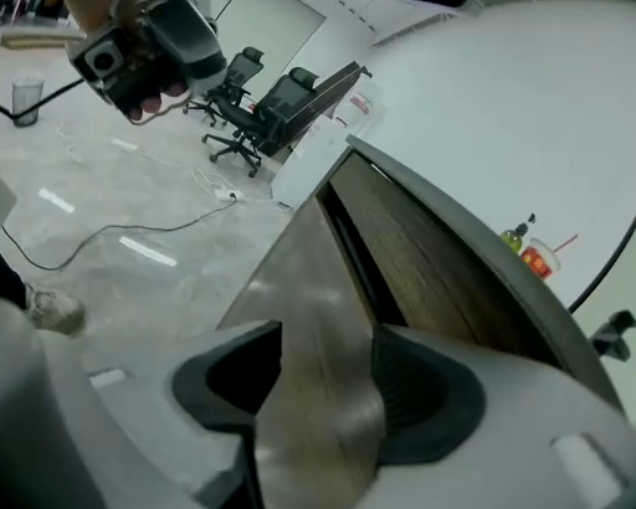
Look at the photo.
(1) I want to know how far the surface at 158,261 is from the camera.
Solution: 0.636 metres
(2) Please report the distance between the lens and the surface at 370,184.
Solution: 0.165 metres
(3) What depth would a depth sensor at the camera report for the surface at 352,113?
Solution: 1.190 metres
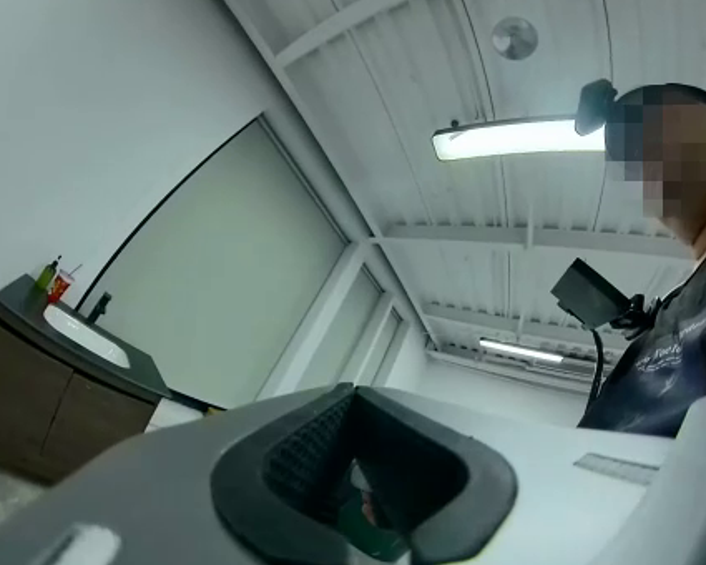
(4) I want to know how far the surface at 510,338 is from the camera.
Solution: 3.297 metres
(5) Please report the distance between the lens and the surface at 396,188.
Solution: 2.164 metres
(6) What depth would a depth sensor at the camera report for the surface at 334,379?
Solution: 2.879 metres
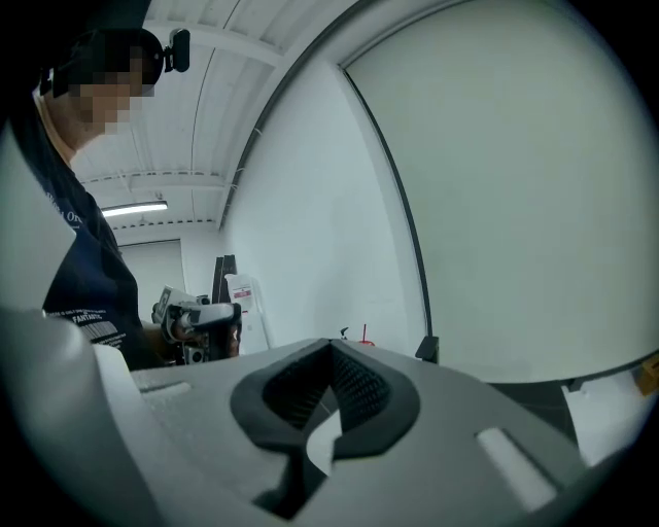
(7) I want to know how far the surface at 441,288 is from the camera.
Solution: 0.507 metres
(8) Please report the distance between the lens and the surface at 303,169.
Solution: 0.816 metres
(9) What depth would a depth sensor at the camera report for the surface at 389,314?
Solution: 0.542 metres
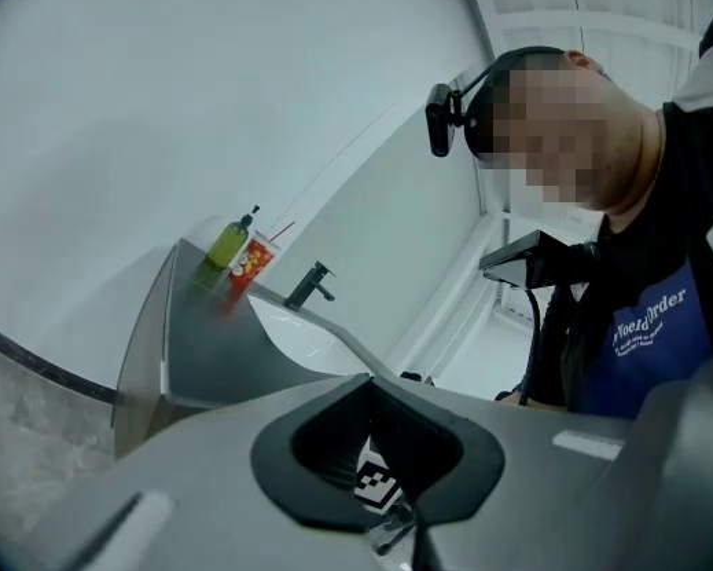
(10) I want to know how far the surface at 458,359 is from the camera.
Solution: 3.577 metres
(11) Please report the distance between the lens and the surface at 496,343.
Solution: 3.917 metres
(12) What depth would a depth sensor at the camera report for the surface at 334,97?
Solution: 0.549 metres
